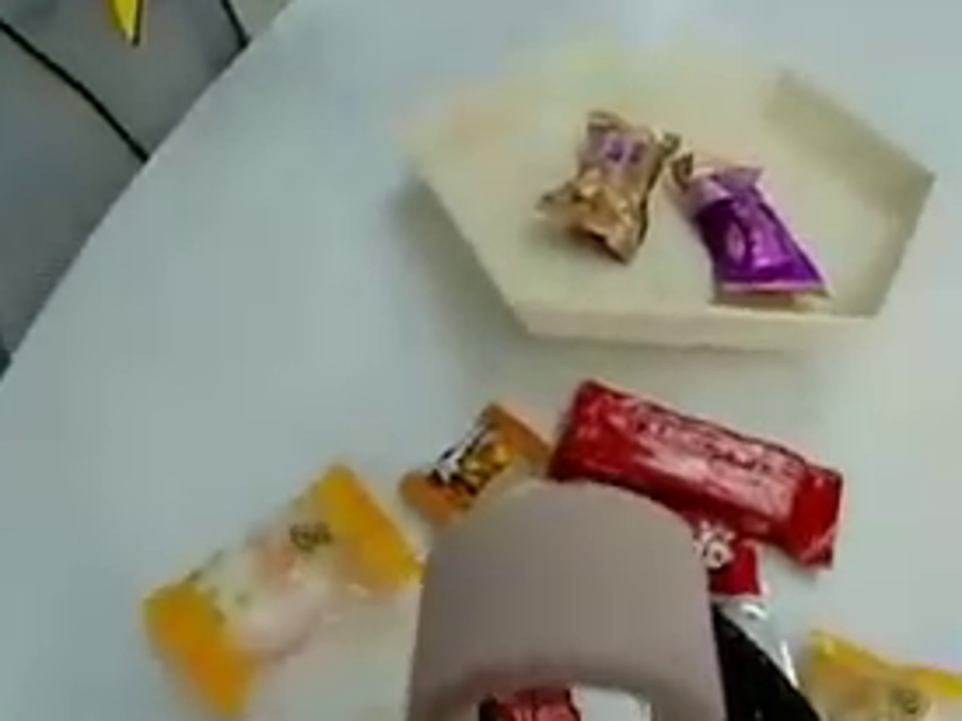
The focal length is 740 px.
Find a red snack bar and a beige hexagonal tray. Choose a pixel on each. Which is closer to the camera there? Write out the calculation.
Red snack bar: at (708, 470), depth: about 20.9 cm
Beige hexagonal tray: at (498, 145), depth: about 31.3 cm
Depths: 20.9 < 31.3
Closer: red snack bar
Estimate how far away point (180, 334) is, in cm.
26.1
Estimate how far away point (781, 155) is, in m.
0.331
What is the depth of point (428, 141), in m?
0.293
